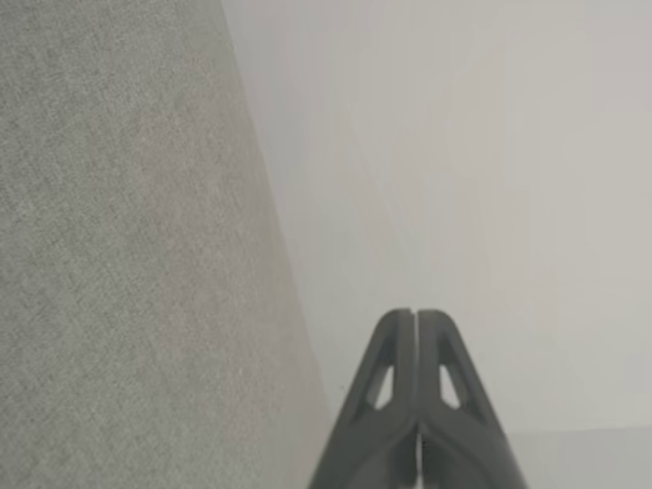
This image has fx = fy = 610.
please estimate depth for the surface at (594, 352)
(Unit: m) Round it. 0.75 m
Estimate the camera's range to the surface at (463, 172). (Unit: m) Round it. 0.68 m
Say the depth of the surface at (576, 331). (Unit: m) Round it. 0.74 m
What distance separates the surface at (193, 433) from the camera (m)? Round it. 0.31 m
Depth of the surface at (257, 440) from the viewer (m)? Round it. 0.39 m
